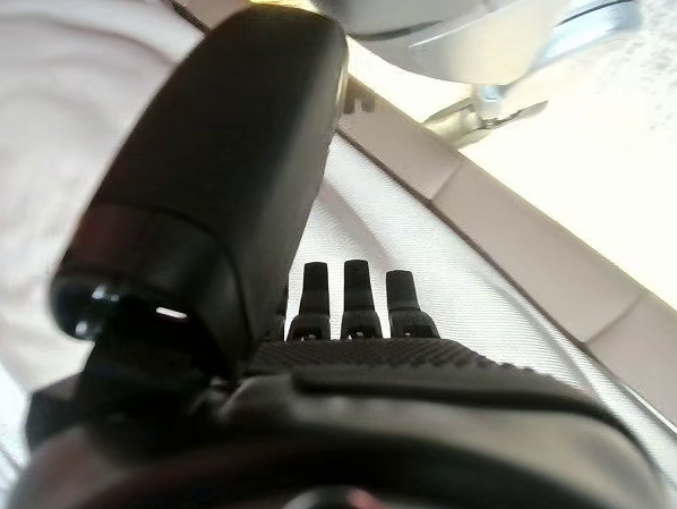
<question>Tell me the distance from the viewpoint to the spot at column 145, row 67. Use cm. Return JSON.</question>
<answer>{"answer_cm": 36.7}</answer>
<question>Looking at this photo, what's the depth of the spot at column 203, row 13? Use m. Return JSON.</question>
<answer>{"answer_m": 0.407}</answer>
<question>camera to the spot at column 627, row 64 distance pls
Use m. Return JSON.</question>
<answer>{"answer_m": 0.431}</answer>
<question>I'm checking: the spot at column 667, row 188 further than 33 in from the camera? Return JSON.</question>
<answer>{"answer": false}</answer>
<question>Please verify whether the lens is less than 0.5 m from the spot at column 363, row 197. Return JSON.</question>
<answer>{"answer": true}</answer>
